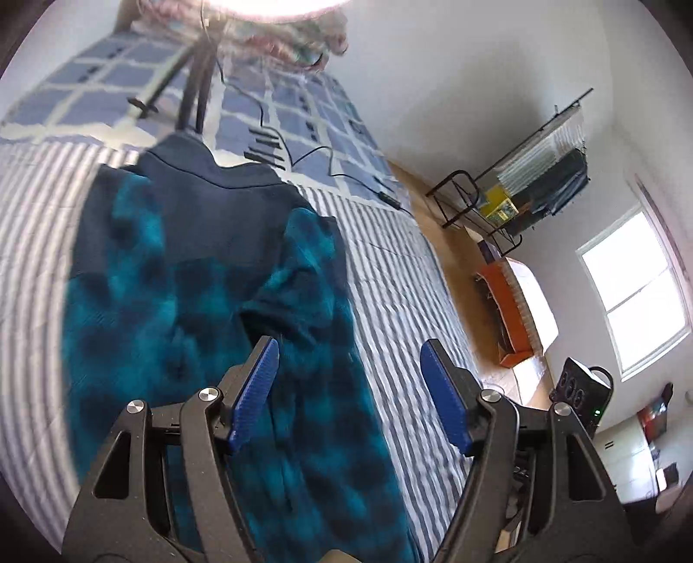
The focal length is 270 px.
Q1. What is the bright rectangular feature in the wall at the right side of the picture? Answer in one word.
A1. Window

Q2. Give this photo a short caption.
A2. Plaid shirt laid out on a bed

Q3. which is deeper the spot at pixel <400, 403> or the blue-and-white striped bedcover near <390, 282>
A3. the blue-and-white striped bedcover near <390, 282>

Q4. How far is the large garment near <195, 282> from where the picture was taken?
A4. approx. 8.3 in

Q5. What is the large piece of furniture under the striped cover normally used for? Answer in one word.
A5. Sleeping

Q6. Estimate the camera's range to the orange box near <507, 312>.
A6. approx. 62.3 in

